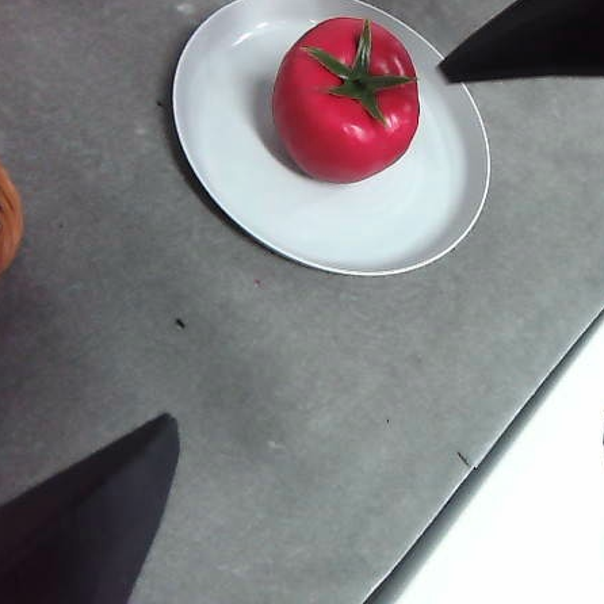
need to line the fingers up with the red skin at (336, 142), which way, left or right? left
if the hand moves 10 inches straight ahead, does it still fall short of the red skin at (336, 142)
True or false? false
